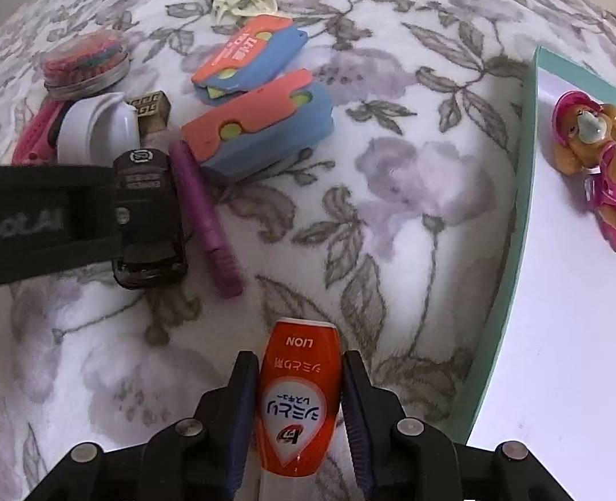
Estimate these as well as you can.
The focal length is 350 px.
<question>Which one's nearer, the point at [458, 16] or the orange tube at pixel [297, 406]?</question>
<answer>The orange tube at pixel [297, 406]</answer>
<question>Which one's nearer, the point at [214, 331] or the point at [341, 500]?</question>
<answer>The point at [341, 500]</answer>
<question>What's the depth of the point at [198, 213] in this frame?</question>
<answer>Approximately 0.137 metres</answer>
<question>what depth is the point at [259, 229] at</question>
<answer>Approximately 0.153 metres</answer>
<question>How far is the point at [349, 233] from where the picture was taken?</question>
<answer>Approximately 0.148 metres</answer>
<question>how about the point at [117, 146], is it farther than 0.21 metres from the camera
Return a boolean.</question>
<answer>False</answer>
